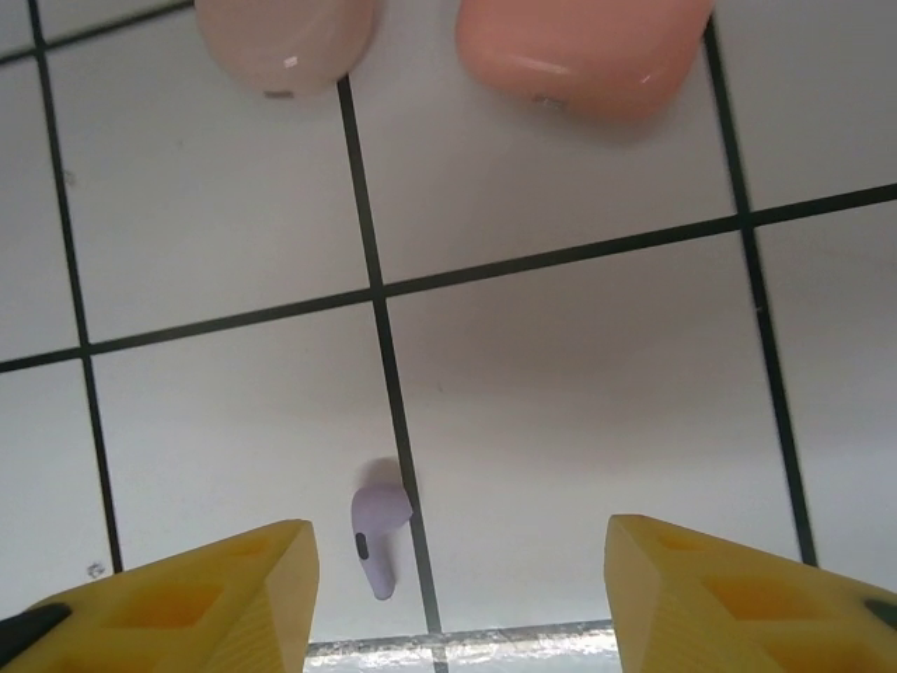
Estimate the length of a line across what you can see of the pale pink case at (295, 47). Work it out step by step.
True span ≈ 4.4 cm
Endpoints: (208, 47), (366, 47)
Span in pixels = 366 − 208 = 158 px
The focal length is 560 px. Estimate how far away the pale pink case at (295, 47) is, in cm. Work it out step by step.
Depth = focal length × true span / span in pixels = 560 × 4.4 / 158 = 15.6 cm
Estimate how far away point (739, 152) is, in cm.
14.2
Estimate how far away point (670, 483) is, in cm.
14.5
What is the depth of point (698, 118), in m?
0.143
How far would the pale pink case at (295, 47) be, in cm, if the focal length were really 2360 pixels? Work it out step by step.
Depth = focal length × true span / span in pixels = 2360 × 4.4 / 158 = 65.7 cm
